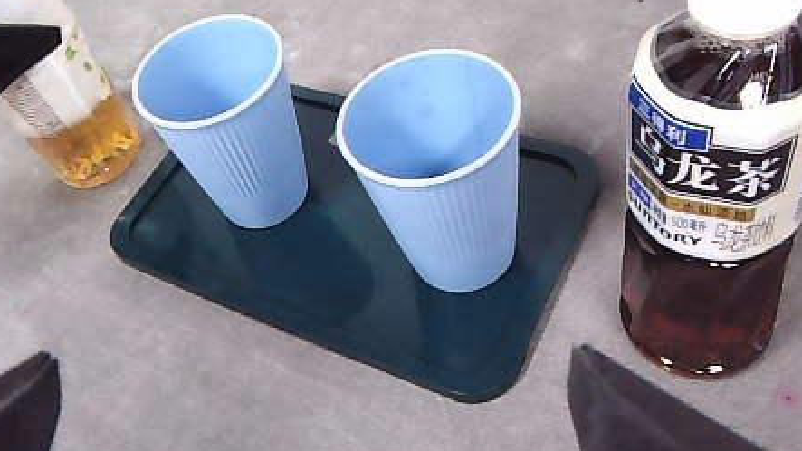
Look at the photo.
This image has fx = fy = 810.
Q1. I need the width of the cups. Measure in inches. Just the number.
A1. 2.8

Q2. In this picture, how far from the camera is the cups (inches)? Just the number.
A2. 16.1

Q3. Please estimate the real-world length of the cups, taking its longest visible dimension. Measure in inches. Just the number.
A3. 4.7

